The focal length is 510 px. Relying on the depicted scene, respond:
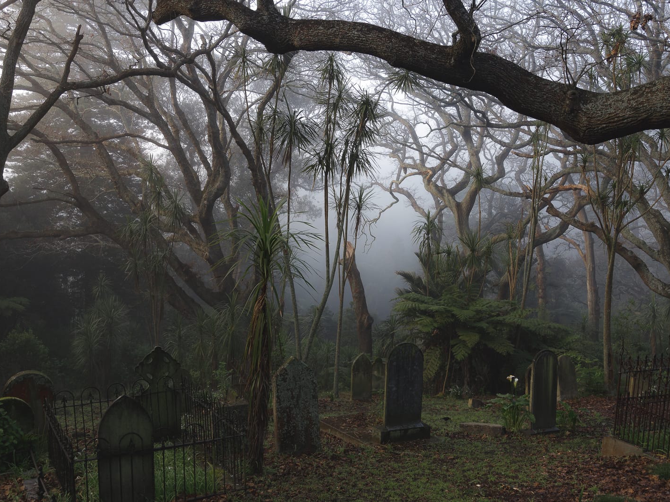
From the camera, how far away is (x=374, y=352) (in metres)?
15.9

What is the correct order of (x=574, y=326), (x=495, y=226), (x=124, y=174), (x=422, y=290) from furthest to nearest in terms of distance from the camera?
(x=495, y=226)
(x=574, y=326)
(x=124, y=174)
(x=422, y=290)

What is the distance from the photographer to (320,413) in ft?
29.2

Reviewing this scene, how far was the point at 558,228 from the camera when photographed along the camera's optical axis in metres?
15.3

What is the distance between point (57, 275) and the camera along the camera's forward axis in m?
17.5

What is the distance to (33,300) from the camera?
54.6 feet

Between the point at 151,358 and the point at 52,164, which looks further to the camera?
the point at 52,164

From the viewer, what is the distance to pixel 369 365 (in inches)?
399

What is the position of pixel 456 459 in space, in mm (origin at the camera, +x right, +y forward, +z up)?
(1440, 6033, -2476)

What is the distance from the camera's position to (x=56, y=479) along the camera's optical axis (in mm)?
5219

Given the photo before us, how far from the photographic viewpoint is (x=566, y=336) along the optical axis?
11437 millimetres

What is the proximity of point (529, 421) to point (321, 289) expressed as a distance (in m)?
33.9

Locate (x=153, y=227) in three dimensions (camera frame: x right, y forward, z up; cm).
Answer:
(-445, 1272, 57)

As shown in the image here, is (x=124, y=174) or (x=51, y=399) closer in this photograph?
(x=51, y=399)

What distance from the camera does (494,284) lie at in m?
16.2

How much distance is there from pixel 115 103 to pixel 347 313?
14082 millimetres

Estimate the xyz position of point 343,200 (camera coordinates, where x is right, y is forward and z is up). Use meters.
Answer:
(0.20, 11.10, 1.10)

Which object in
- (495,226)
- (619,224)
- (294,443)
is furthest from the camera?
(495,226)

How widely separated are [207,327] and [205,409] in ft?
23.2

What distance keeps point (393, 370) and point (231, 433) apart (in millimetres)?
2534

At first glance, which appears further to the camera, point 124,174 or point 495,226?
point 495,226

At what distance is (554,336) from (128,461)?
970cm

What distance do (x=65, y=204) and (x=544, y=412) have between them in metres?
16.6
